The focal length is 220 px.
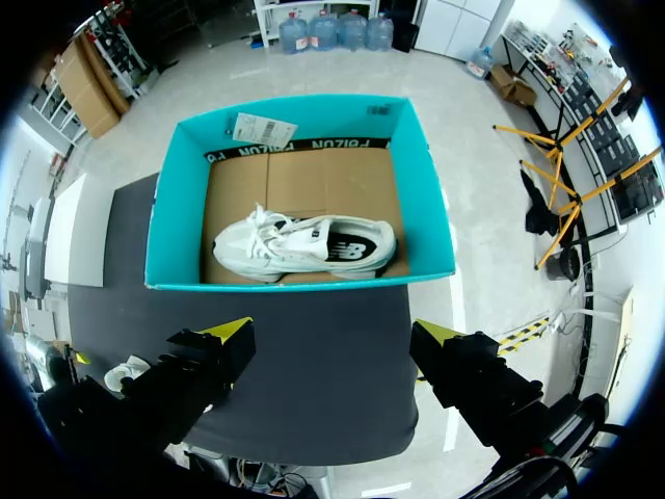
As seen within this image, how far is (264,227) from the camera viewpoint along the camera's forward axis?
0.311 m

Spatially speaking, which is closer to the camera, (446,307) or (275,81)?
(446,307)

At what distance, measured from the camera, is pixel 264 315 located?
1.188ft

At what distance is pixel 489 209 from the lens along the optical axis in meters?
1.259

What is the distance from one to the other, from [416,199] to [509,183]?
1674mm

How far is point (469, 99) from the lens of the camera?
1.511 meters

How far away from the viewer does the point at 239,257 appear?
1.025 ft

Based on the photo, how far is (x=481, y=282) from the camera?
1.155 metres

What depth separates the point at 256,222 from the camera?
311 mm

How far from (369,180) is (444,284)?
99.7 centimetres

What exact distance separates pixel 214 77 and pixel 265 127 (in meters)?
2.256

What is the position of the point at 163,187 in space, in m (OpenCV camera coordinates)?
(-0.266, -0.090, 0.258)

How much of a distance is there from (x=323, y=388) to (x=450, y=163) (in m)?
1.541

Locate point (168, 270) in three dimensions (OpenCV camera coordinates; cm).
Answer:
(-25.7, 3.9, 26.9)

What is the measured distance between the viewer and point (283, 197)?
0.405 meters

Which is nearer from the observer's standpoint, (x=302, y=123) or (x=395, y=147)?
(x=302, y=123)

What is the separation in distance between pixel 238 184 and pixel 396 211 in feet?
1.043

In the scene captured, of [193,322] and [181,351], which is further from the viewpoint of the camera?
[193,322]

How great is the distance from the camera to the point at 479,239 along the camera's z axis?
1.213 metres

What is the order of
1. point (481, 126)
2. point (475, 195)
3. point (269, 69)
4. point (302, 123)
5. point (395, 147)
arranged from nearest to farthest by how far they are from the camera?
point (302, 123) → point (395, 147) → point (475, 195) → point (481, 126) → point (269, 69)

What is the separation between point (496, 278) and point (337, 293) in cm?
133.1

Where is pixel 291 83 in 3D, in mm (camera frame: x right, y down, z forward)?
(-366, -1372, 1479)

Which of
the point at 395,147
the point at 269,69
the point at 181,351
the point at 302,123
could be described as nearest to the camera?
the point at 181,351
